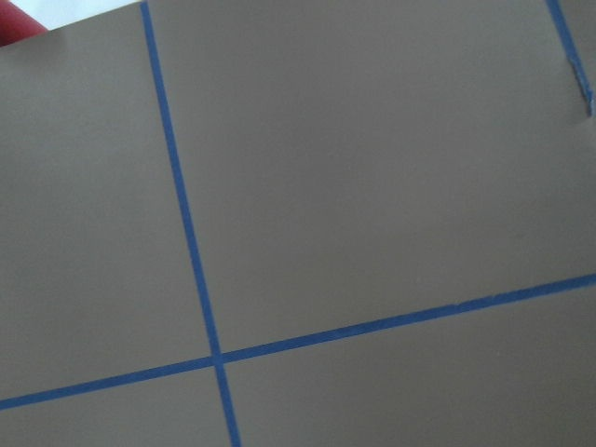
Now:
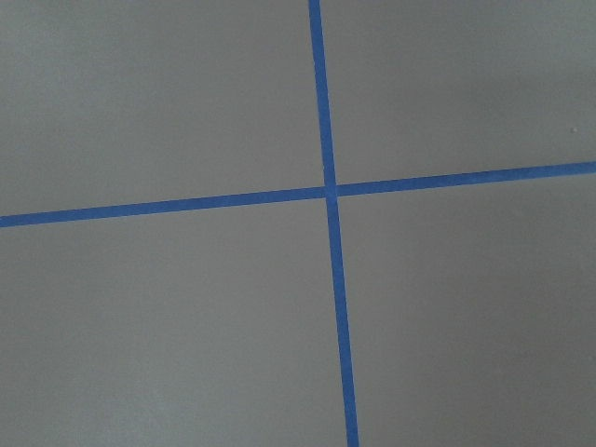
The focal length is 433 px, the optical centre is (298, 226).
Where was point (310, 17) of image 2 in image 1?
[185, 212]
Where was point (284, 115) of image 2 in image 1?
[172, 298]
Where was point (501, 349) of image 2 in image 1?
out of view
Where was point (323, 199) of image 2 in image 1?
[212, 367]
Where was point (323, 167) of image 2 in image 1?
[209, 338]
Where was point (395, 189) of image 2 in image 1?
[271, 351]
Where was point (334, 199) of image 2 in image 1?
[221, 366]
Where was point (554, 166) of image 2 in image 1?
[406, 315]
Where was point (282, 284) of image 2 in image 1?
out of view
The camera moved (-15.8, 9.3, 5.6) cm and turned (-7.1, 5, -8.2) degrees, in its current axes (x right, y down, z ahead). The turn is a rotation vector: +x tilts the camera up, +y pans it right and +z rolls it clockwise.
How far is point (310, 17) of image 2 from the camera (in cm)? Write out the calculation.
In image 1: (185, 212)
Lens distortion: small
Corrected for the turn = (185, 212) rotated by (7.1, -5, 8.2) degrees = (149, 137)
Disparity in x = 149 − 310 = -161 px
Pixels from centre = 149 − 298 = -149 px
Depth = (focal length × move right − pixels from centre × move ahead) ÷ disparity = (433 × (-15.8) − (-149) × 5.6) ÷ (-161) = (-6841.4 − (-834.4)) ÷ (-161) = -6007 ÷ (-161) = 37.3 cm
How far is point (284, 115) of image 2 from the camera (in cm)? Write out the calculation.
In image 1: (172, 298)
Lens distortion: small
Corrected for the turn = (172, 298) rotated by (7.1, -5, 8.2) degrees = (126, 223)
Disparity in x = 126 − 284 = -158 px
Pixels from centre = 126 − 298 = -172 px
Depth = (focal length × move right − pixels from centre × move ahead) ÷ disparity = (433 × (-15.8) − (-172) × 5.6) ÷ (-158) = (-6841.4 − (-963.2)) ÷ (-158) = -5878.2 ÷ (-158) = 37.2 cm
